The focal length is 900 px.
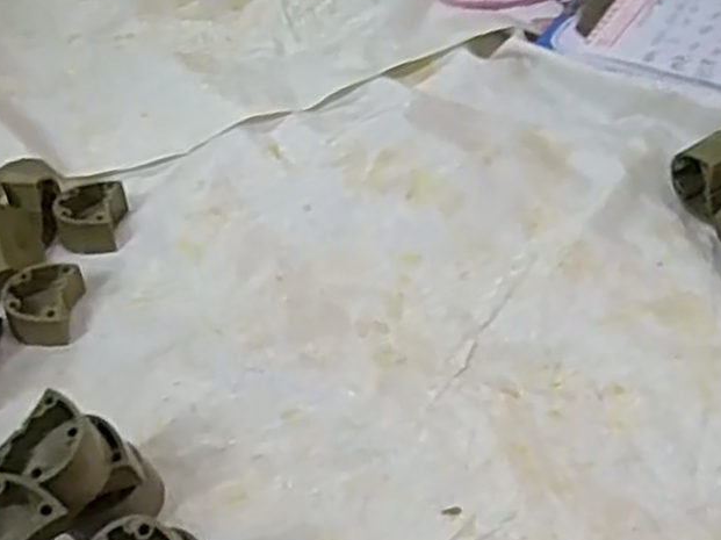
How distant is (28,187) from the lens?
0.573 m

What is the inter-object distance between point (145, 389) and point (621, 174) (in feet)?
1.022

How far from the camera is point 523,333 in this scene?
1.659 feet

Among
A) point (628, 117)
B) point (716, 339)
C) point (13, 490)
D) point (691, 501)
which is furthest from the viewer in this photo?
point (628, 117)

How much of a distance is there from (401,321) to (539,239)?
0.320 feet

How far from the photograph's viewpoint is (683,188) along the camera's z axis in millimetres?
562

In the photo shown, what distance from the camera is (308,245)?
558 millimetres

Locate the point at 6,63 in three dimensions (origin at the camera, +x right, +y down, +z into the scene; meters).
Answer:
(-0.284, -0.166, 0.721)

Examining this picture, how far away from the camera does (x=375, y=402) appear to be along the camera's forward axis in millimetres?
482

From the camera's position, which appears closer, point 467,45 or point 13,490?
point 13,490

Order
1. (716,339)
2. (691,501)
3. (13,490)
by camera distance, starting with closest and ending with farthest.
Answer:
(13,490)
(691,501)
(716,339)

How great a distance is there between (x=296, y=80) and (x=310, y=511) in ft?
1.102

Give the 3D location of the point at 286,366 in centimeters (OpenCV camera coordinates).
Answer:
(-4.1, 5.3, 50.2)

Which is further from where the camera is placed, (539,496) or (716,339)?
(716,339)

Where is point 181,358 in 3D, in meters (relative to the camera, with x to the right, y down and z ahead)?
(-0.101, 0.050, 0.510)

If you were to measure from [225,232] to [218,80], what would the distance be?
165 millimetres

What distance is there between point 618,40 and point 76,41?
17.03 inches

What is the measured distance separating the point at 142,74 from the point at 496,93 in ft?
0.912

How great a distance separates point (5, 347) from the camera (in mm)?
533

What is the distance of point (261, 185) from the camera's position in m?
0.589

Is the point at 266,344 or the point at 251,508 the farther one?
the point at 266,344

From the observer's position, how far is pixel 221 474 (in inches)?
18.42

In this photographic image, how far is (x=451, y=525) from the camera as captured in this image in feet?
1.421
